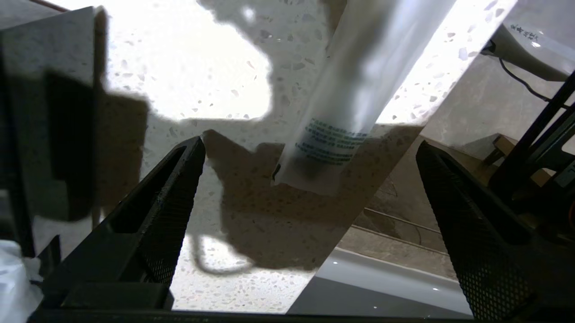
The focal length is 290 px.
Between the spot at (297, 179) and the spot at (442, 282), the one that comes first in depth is the spot at (297, 179).
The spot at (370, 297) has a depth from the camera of 0.620 m.
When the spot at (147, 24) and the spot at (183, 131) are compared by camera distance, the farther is the spot at (183, 131).
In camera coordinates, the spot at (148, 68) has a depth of 0.113 m.
